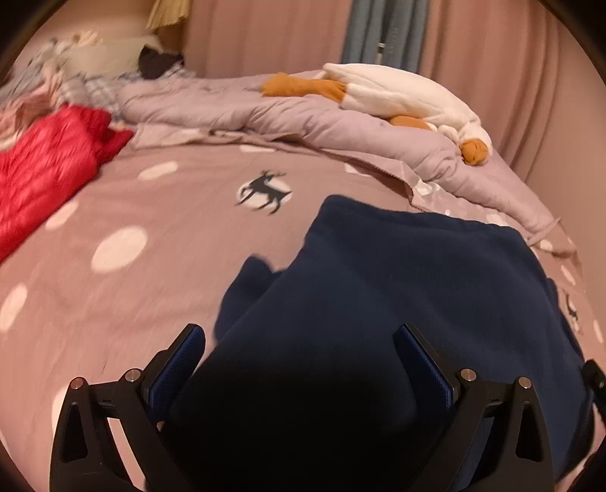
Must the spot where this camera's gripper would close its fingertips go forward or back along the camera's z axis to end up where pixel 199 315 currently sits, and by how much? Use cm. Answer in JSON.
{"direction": "forward", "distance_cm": 2.4}

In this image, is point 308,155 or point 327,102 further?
point 327,102

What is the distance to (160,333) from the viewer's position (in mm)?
138

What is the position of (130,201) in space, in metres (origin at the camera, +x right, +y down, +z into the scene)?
(-0.228, -0.077, 0.243)

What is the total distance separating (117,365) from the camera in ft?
0.365

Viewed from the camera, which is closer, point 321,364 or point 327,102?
point 321,364

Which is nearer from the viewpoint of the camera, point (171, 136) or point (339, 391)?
point (339, 391)

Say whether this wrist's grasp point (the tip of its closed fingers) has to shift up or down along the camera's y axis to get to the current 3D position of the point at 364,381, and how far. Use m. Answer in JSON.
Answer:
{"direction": "down", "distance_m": 0.021}

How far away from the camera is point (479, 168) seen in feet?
1.526

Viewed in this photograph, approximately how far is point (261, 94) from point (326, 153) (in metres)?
0.472

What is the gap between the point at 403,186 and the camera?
34.1 centimetres

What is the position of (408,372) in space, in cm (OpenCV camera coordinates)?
(4.8, 5.0, 8.9)

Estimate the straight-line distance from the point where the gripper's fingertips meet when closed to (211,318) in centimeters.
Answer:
6.9

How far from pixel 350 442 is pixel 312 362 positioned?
43 millimetres

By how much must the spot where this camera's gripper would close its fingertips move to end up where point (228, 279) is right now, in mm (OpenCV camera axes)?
(-59, -19, 52)

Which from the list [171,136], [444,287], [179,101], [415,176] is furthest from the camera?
[179,101]

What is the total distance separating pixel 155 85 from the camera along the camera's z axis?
0.559 m

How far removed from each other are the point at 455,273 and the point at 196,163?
376mm

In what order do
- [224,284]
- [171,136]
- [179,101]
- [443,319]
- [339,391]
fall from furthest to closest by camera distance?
[179,101] > [171,136] > [224,284] > [443,319] > [339,391]

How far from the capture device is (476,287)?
13.3 cm

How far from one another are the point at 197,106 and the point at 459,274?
2.174 ft

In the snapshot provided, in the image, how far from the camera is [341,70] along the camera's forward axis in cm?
46.1

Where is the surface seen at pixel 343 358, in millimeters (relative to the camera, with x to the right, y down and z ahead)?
(20, 47, 104)

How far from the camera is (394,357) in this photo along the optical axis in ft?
0.336

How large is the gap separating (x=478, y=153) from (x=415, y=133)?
290 millimetres

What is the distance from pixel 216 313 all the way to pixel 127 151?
0.468m

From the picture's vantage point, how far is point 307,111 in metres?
0.398
